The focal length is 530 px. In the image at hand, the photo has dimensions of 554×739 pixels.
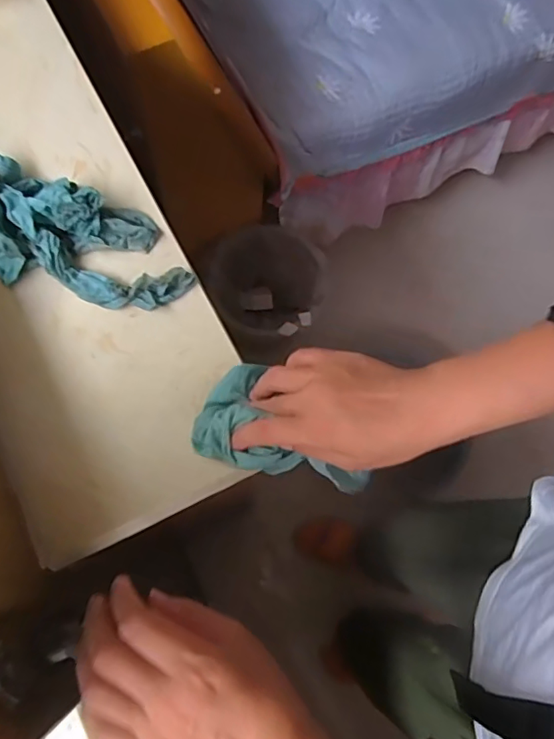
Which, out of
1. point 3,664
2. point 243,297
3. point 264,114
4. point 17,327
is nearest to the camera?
point 3,664

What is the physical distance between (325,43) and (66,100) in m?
0.861

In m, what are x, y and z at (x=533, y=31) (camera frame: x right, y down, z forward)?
(0.578, -0.778, 1.297)

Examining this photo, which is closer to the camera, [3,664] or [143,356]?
[3,664]

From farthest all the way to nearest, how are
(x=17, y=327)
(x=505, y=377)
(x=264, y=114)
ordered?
(x=264, y=114)
(x=17, y=327)
(x=505, y=377)

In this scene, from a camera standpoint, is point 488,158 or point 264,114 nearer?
point 264,114

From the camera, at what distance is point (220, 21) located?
117.9 cm

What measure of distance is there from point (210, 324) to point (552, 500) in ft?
1.114

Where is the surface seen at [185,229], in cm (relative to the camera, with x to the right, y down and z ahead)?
(-22.9, -33.9, 126.7)

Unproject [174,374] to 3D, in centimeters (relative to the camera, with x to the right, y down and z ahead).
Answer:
(-9.4, 0.4, 46.1)

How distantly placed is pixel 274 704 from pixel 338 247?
1315 millimetres

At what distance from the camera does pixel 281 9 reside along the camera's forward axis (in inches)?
48.35

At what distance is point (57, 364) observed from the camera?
44.6cm

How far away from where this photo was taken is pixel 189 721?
27.6 cm

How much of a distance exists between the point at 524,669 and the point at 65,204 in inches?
19.85

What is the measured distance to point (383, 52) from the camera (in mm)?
1218

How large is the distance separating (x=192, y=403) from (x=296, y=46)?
1.060m

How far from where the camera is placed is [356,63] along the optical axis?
1197 mm

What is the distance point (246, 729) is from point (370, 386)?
0.730 ft

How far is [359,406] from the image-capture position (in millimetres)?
375

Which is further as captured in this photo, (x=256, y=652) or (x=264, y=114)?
(x=264, y=114)

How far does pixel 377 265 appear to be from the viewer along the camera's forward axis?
153.7 cm

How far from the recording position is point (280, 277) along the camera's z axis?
142.8 centimetres
